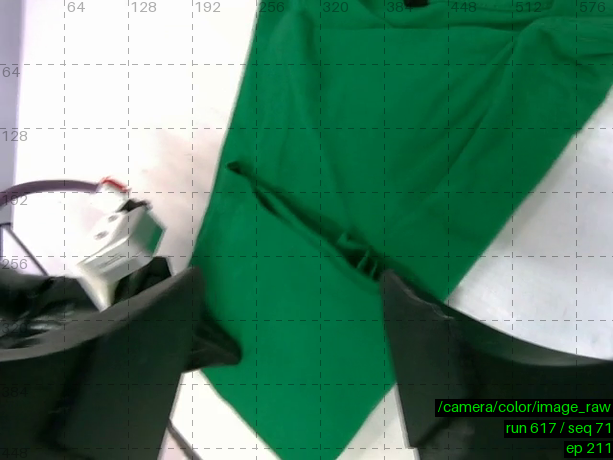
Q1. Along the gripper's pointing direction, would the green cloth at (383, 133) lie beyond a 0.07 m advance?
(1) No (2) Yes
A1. 2

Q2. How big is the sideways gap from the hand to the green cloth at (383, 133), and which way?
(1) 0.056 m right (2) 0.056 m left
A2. 1

